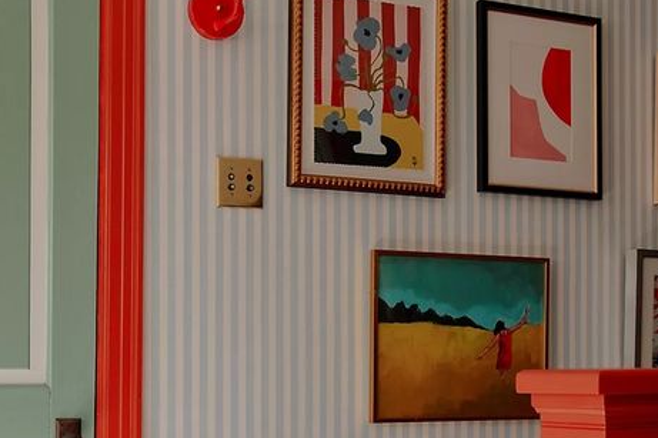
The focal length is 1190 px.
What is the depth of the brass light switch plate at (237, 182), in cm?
261.3
